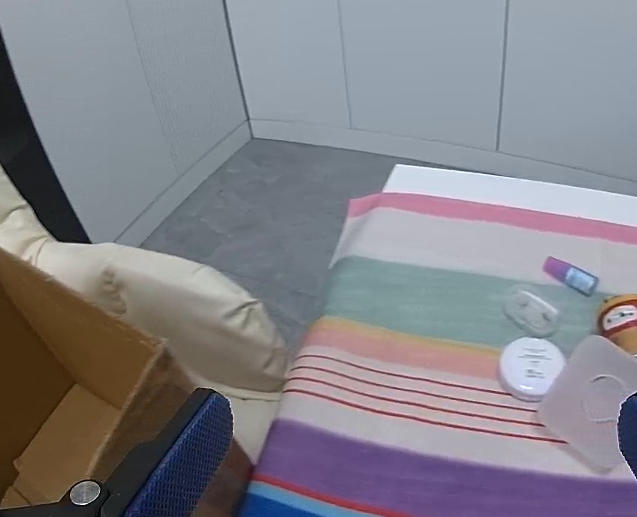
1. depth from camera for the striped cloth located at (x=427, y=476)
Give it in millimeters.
303 mm
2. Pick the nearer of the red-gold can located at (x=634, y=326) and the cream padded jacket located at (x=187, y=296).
the red-gold can
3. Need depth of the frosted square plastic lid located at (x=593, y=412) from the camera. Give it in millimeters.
270 mm
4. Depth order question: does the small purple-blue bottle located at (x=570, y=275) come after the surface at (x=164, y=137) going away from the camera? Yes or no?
no
